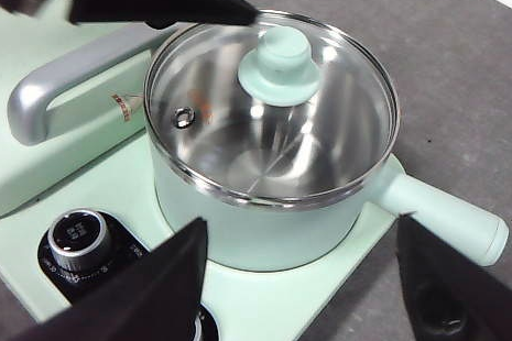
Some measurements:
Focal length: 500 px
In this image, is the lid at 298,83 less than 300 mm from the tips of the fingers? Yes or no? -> Yes.
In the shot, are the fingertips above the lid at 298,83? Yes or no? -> No.
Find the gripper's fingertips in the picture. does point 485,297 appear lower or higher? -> Lower.
